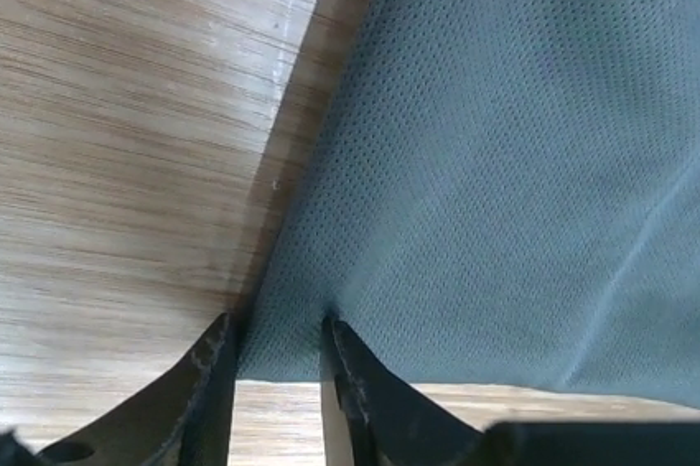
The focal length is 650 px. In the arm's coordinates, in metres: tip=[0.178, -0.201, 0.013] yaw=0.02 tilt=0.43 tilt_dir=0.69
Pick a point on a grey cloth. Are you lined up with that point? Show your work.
Grey cloth: at (559, 195)
Spot straight below the gripper: (279, 332)
Offset right in the picture ≈ 0.068 m
Offset up in the picture ≈ 0.026 m
Picture right, in the arm's axes = (cos(yaw), sin(yaw)) = (cos(0.02), sin(0.02)) = (1.000, 0.020)
Picture up, in the arm's axes = (-sin(yaw), cos(yaw)) = (-0.020, 1.000)
Move = offset right × picture right + offset up × picture up = 0.068 × (1.000, 0.020) + 0.026 × (-0.020, 1.000) = (0.067, 0.027) m
Goal = tip + move = (0.178, -0.201) + (0.067, 0.027) = (0.245, -0.174) m
Distance to move = √(0.067² + 0.027²) = 0.072 m
Lined up (within 0.02 m)? 0.072 ≥ 0.02, so no
